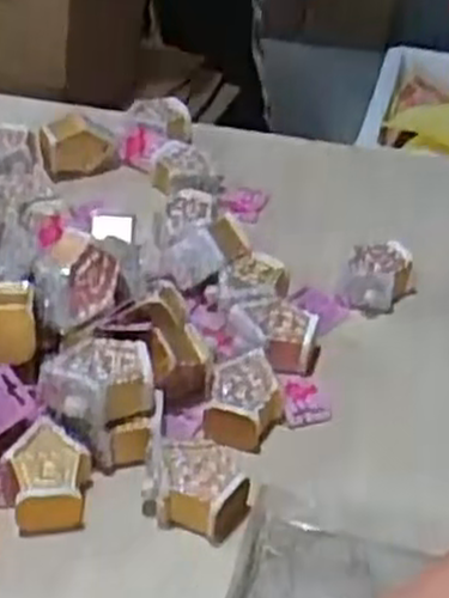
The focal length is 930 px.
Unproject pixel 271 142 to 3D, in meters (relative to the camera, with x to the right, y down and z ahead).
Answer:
(0.059, -0.196, 1.171)

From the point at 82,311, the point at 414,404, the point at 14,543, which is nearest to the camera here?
the point at 14,543

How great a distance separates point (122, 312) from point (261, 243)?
317mm

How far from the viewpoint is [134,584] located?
27.89 inches

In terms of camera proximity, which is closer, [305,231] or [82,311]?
[82,311]

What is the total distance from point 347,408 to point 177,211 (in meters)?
0.288

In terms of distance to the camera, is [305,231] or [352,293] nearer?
[352,293]

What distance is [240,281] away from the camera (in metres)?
0.914

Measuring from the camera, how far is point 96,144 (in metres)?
1.068

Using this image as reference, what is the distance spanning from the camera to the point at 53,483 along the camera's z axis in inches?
27.58

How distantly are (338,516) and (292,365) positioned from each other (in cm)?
17.3

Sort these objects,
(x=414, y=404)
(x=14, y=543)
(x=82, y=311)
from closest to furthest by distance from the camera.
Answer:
(x=14, y=543), (x=82, y=311), (x=414, y=404)

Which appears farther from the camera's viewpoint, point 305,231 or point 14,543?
point 305,231

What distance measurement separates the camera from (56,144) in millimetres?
1074

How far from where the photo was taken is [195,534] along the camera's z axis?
737 mm

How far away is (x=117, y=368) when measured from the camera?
737mm

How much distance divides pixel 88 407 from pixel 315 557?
0.699ft

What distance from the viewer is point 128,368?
740 mm

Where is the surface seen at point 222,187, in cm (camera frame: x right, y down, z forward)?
(-0.3, -12.8, 106.9)

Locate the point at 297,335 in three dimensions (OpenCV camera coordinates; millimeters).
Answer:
(68, 34, 862)

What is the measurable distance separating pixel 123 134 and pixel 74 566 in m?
0.572

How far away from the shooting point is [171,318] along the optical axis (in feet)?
2.717

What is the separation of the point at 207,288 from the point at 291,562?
309 millimetres
